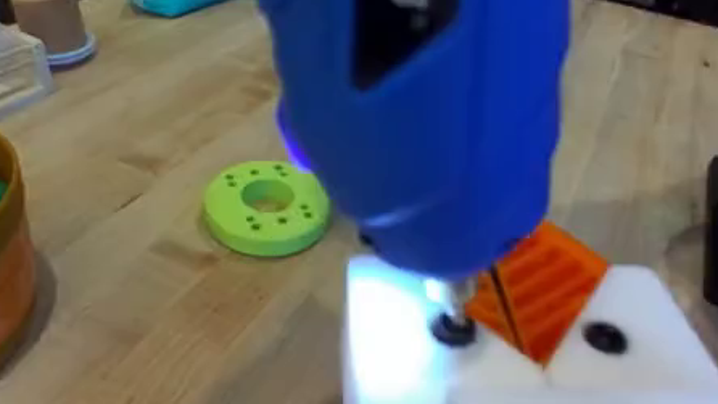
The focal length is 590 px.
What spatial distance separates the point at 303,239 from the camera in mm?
391

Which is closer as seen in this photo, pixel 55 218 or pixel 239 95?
pixel 55 218

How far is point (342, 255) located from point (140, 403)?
15.9 centimetres

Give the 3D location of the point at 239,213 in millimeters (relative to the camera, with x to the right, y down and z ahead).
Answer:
(-82, 8, 394)

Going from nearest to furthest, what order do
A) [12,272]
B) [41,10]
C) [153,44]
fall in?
1. [12,272]
2. [41,10]
3. [153,44]

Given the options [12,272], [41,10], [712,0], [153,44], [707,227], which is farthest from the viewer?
[712,0]

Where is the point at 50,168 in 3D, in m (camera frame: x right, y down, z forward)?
(-0.237, -0.026, 0.434)

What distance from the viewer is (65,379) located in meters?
0.304

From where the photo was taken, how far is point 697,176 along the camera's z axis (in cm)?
53.9

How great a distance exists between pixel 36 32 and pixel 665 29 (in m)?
0.781

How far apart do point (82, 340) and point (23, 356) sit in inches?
1.21

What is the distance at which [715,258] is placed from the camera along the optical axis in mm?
436

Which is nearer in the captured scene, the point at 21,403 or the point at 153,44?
the point at 21,403

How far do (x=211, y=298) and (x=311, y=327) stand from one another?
0.065 m

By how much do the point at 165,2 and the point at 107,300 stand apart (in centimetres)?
42.9

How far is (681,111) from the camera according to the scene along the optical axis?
63.4cm

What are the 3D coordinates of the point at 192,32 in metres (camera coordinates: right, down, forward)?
(-0.188, -0.191, 0.645)

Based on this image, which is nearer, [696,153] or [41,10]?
[41,10]

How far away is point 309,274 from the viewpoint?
1.265 feet

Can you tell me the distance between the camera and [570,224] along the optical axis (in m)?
0.464

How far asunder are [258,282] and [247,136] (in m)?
0.171

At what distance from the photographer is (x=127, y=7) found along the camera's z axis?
0.680m

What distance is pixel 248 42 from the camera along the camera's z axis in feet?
2.111
